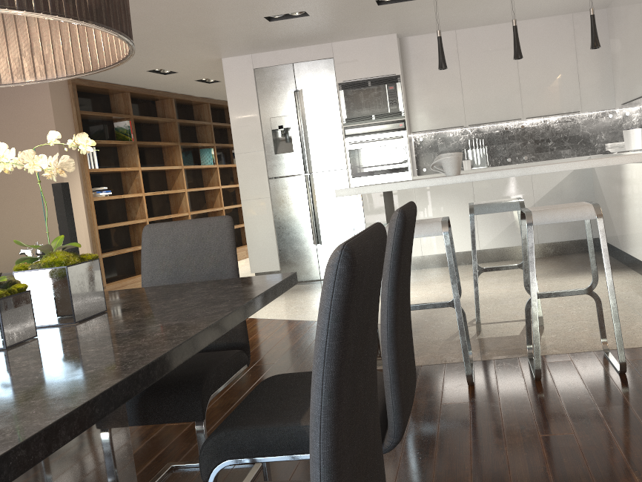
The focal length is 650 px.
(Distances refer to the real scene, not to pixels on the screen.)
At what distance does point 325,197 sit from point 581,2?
10.7ft

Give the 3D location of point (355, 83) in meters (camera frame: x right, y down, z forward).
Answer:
(0.37, -1.66, 6.85)

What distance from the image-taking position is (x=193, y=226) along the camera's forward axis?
2577 millimetres

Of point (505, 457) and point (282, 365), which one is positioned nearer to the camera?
point (505, 457)

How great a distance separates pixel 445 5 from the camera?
226 inches

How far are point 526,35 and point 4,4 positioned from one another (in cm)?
631

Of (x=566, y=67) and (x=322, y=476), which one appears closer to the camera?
(x=322, y=476)

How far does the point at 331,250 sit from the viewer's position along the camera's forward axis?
23.3ft

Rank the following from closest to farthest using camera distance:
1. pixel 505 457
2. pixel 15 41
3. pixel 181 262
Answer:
1. pixel 15 41
2. pixel 505 457
3. pixel 181 262

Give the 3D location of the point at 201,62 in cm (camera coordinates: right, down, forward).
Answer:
(-129, -195, 725)

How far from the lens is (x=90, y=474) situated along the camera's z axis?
1806 millimetres

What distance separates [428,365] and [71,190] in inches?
202

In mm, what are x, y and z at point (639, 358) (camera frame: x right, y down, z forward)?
(1571, 584, 3091)

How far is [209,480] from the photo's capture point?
64.7 inches

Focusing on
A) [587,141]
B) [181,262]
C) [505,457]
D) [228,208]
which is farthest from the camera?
[228,208]

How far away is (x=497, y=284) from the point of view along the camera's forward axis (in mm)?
5508

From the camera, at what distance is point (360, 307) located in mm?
899

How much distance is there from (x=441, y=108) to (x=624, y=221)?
2442 millimetres

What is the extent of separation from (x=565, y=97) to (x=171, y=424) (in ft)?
17.4

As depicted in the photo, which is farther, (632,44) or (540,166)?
(632,44)

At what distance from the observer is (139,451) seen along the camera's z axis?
2924mm

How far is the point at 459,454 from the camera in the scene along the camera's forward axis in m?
2.37

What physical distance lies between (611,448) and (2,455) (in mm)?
2010
